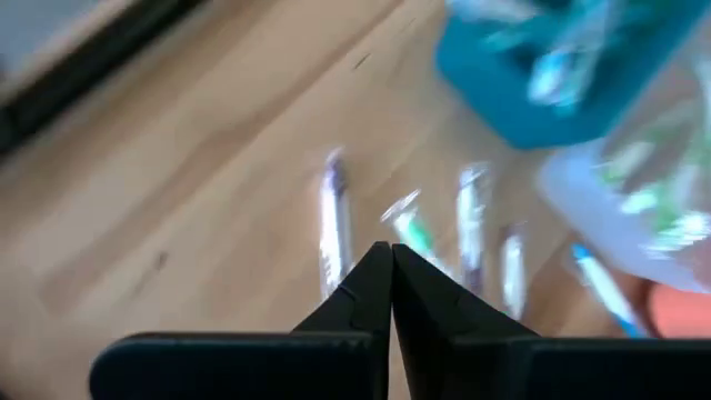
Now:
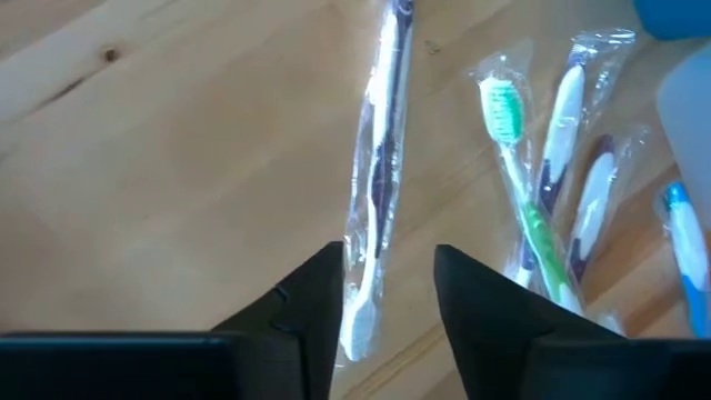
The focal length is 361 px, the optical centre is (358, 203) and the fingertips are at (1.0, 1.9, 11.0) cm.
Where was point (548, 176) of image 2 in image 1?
[468, 266]
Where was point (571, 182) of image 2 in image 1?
[488, 266]
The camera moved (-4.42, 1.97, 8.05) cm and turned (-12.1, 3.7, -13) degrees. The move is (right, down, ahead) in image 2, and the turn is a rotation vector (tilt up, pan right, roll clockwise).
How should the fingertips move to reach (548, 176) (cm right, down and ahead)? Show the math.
Same point in image 1: (468, 266)
Lens distortion: small
Corrected for the turn = (468, 266) rotated by (12.1, -3.7, 13) degrees = (433, 209)
Parallax in x = 433 - 548 = -115 px
Pixels from centre = 433 - 358 = 75 px
Depth = (focal length × move right - pixels from centre × move ahead) / parallax = (361 × (-4.42) - 75 × 8.05) / (-115) = (-1595.62 - 603.75) / (-115) = -2199.37 / (-115) = 19.1 cm
Right of the camera = (x - centre x) × depth / focal length = (548 - 358) × 19.1 / 361 = 10.1 cm
Down from the camera = (y - centre y) × depth / focal length = (176 - 203) × 19.1 / 361 = -1.4 cm
Offset = (right, down, depth) - fingertips = (10.1, -1.4, 19.1) - (1.0, 1.9, 11.0) = (9.1, -3.3, 8.1) cm
If I closed now, would that point be between the fingertips? no
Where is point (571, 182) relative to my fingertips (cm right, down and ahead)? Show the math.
Same point in image 1: (488, 266)
Lens distortion: small
Corrected for the turn = (488, 266) rotated by (12.1, -3.7, 13) degrees = (452, 213)
Parallax in x = 452 - 571 = -119 px
Pixels from centre = 452 - 358 = 94 px
Depth = (focal length × move right - pixels from centre × move ahead) / parallax = (361 × (-4.42) - 94 × 8.05) / (-119) = (-1595.62 - 756.7) / (-119) = -2352.32 / (-119) = 19.8 cm
Right of the camera = (x - centre x) × depth / focal length = (571 - 358) × 19.8 / 361 = 11.7 cm
Down from the camera = (y - centre y) × depth / focal length = (182 - 203) × 19.8 / 361 = -1.2 cm
Offset = (right, down, depth) - fingertips = (11.7, -1.2, 19.8) - (1.0, 1.9, 11.0) = (10.7, -3.1, 8.8) cm
If I closed now, would that point be between the fingertips? no
